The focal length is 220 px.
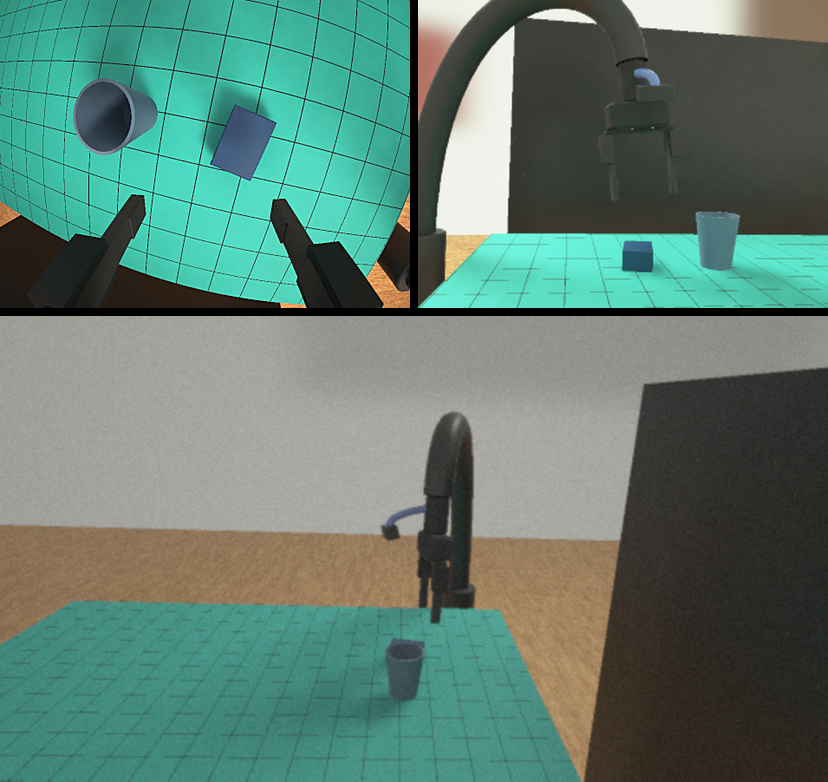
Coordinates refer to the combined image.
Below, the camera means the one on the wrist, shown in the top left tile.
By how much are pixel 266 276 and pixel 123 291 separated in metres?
0.468

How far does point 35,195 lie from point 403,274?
2.093 ft

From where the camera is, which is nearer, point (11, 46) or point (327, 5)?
point (327, 5)

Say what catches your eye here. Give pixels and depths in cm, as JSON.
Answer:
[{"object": "block", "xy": [243, 142], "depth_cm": 21.1}, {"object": "cup", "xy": [112, 116], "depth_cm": 23.1}]

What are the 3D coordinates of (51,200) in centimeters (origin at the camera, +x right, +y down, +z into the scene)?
(-25.4, 7.5, 30.4)

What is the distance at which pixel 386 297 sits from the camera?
1.208m

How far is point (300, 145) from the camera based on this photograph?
0.762ft

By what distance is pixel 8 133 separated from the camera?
0.296 metres

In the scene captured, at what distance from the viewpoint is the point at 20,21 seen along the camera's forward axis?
0.821ft

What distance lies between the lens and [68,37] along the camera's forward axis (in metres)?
0.245

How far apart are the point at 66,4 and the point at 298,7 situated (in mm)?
320

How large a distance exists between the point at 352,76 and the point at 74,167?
14.89 inches

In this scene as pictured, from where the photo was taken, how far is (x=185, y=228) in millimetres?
274

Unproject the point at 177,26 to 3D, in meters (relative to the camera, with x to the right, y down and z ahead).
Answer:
(-0.032, -0.145, 0.225)

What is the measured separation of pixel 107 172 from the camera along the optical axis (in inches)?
10.82

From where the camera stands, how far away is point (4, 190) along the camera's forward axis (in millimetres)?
328

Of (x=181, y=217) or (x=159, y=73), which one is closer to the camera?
(x=159, y=73)
